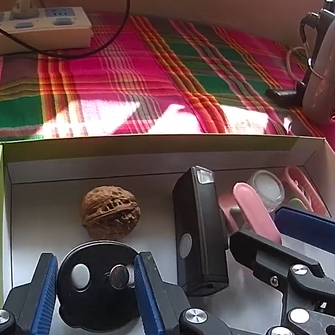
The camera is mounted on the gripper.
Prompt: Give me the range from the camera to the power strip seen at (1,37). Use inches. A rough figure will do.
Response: 9 inches.

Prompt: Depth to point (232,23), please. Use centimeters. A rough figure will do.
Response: 46 centimeters.

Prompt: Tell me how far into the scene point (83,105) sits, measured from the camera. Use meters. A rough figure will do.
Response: 0.21 meters.

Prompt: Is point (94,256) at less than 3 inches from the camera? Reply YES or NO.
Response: NO.

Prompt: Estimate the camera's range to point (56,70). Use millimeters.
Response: 244 millimeters.

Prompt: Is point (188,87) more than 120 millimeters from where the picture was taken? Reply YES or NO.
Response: YES.

